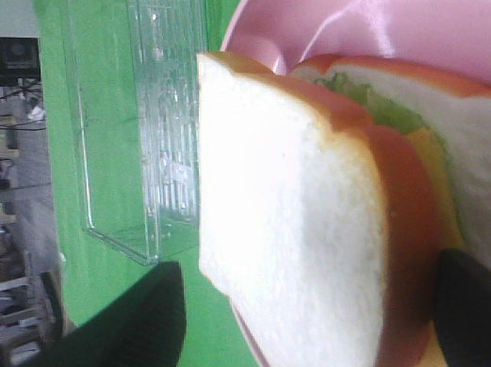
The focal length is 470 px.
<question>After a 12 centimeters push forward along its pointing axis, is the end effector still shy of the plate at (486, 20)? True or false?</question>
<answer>false</answer>
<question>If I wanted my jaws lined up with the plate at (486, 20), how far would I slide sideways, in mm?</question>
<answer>right: 61 millimeters</answer>
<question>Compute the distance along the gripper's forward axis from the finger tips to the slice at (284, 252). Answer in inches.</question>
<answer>1.0 inches</answer>
